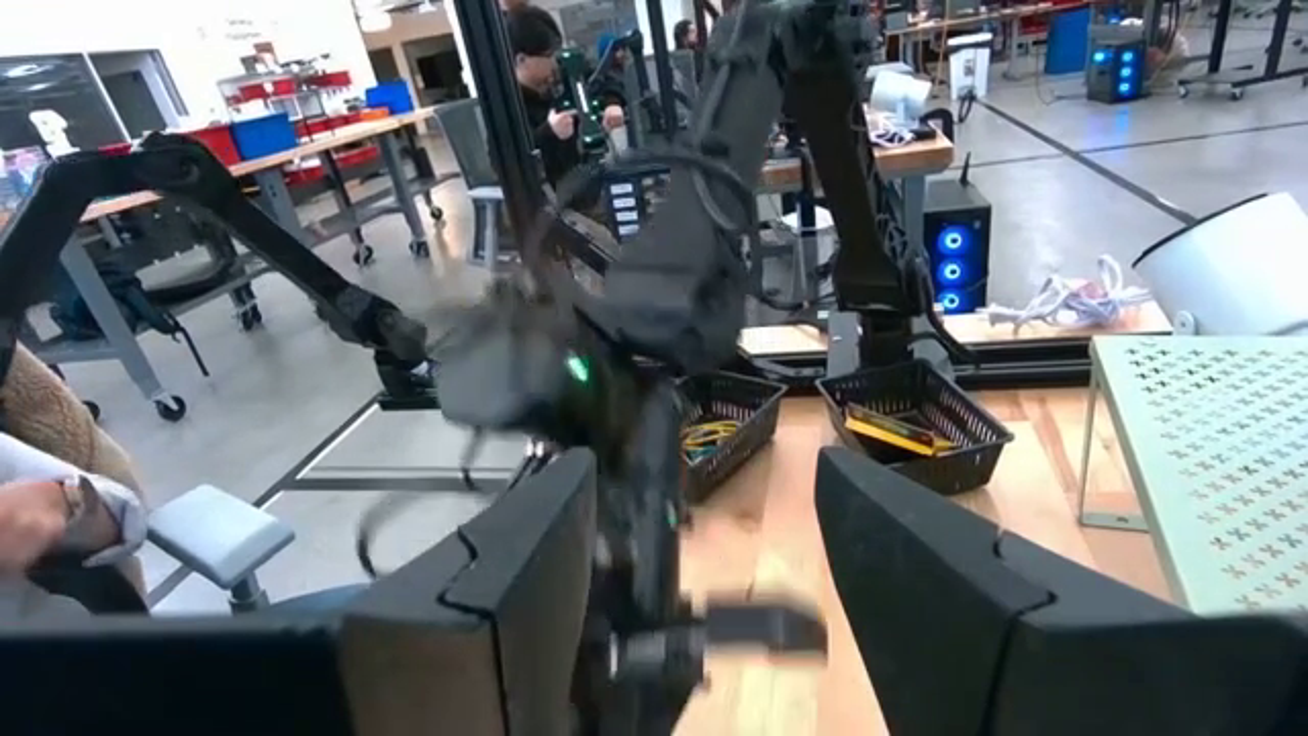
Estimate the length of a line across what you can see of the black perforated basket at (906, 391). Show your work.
Physical size ~ 16.9 cm
Edges: (837, 376), (997, 463)
Apparent size = sqrt((997 - 837)**2 + (463 - 376)**2) = 182 px
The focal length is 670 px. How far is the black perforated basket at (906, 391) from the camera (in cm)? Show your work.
Distance from the camera = focal length * physical size / apparent size = 670 * 16.9 / 182 = 62.2 cm
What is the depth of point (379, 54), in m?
4.754
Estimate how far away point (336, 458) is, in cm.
252.3
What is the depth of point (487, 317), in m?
0.282
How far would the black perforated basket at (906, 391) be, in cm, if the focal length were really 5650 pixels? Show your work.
Distance from the camera = focal length * physical size / apparent size = 5650 * 16.9 / 182 = 524.6 cm
